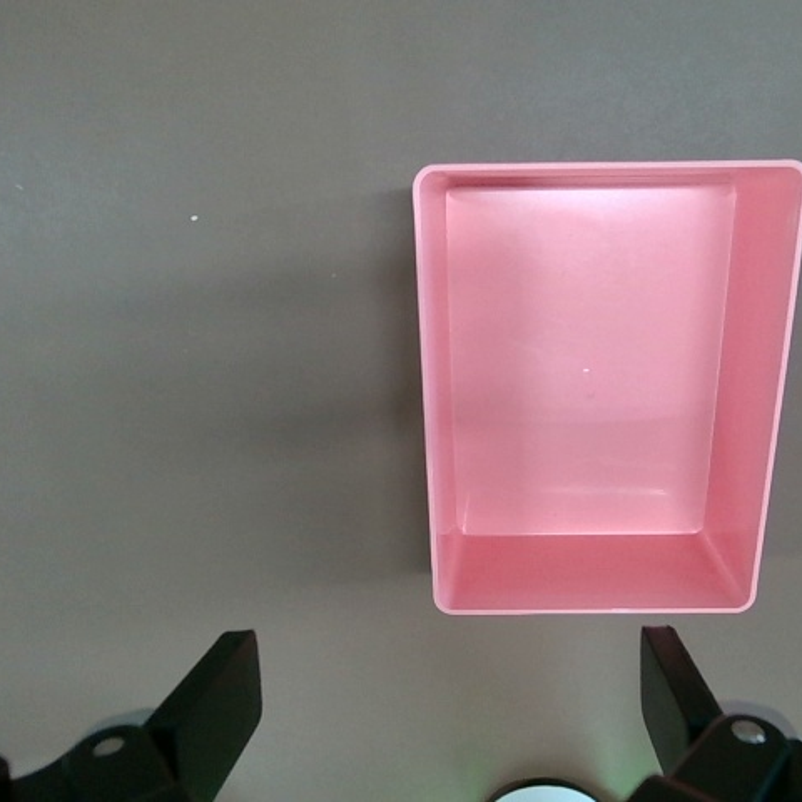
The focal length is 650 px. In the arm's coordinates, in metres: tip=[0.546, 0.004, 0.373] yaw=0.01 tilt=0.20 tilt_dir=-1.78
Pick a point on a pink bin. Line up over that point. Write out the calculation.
Pink bin: pixel (607, 304)
Going straight down, the gripper lands at: (494, 335)
Gap right in the picture ≈ 0.089 m
Gap up in the picture ≈ 0.024 m
Picture right, in the arm's axes = (cos(yaw), sin(yaw)) = (cos(0.01), sin(0.01)) = (1.000, 0.010)
Picture up, in the arm's axes = (-sin(yaw), cos(yaw)) = (-0.010, 1.000)
Move = gap right × picture right + gap up × picture up = 0.089 × (1.000, 0.010) + 0.024 × (-0.010, 1.000) = (0.089, 0.025) m
Target = tip + move = (0.546, 0.004) + (0.089, 0.025) = (0.635, 0.029) m
Distance to move = √(0.089² + 0.025²) = 0.092 m
Lined up before moving (within 0.02 m)? 0.092 ≥ 0.02, so no
